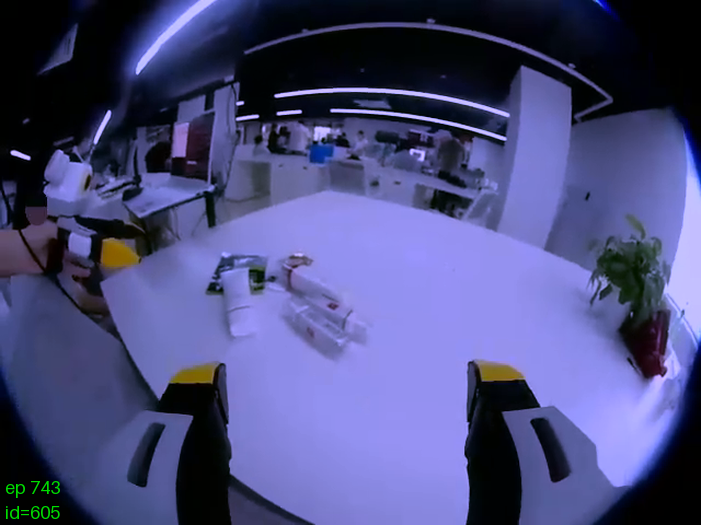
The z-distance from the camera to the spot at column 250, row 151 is 323.3cm.
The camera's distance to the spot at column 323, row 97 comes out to 450.5cm.
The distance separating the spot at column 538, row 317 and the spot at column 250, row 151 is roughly 399.2cm.
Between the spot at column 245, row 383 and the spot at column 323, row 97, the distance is 594.0cm.
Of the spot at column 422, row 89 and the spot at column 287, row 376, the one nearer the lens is the spot at column 287, row 376.
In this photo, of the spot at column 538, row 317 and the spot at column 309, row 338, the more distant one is the spot at column 538, row 317.
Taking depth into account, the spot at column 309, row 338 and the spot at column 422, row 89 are 499.9cm apart.
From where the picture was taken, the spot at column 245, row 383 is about 24.3cm away.
